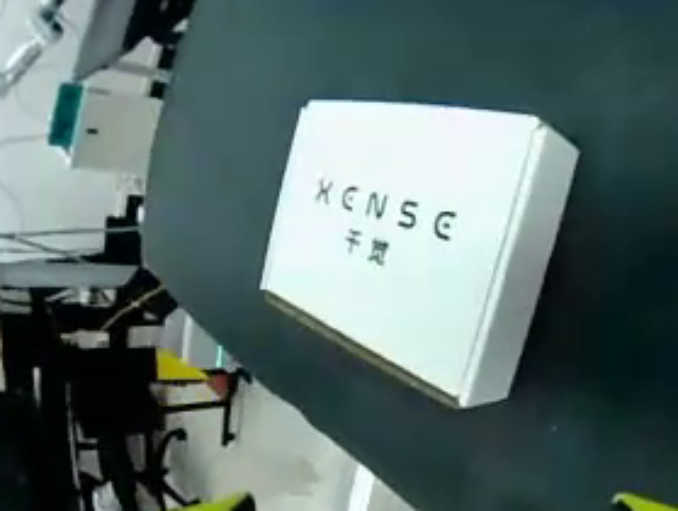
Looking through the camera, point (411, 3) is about 14 inches away.
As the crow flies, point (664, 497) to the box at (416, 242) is 7 inches.
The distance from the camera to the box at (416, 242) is 11 inches.
